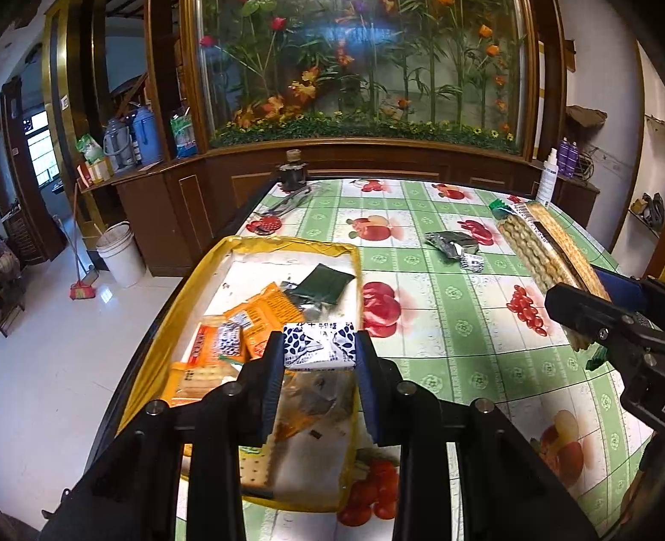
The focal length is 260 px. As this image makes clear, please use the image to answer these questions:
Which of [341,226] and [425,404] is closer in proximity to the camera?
[425,404]

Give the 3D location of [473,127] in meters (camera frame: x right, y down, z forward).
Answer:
(0.764, -0.758, 1.114)

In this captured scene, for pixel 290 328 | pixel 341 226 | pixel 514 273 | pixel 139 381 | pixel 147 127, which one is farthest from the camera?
pixel 147 127

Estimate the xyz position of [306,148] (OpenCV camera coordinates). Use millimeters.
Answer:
(-120, -589, 1171)

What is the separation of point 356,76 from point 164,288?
164.5 centimetres

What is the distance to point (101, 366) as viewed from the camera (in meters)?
0.944

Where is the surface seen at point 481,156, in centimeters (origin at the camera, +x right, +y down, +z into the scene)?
(78.7, -58.7, 112.0)

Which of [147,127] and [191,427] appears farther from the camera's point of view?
[147,127]

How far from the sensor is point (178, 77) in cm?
102.3

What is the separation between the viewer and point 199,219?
1.358 meters

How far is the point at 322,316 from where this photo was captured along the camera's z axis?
0.879ft

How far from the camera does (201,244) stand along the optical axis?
143.6 cm

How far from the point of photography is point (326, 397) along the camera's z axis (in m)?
0.170

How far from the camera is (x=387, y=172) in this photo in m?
1.230

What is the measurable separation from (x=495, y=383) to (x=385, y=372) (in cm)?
20.6

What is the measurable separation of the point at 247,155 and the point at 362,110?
2.033 ft

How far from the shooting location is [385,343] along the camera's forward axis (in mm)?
262

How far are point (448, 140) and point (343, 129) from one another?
1.779 feet

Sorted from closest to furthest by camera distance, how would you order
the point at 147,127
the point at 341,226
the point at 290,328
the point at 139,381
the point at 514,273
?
the point at 290,328, the point at 139,381, the point at 514,273, the point at 341,226, the point at 147,127

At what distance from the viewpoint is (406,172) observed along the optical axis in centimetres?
122.5

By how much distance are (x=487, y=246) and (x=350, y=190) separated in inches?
12.67

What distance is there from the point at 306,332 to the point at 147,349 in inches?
9.81
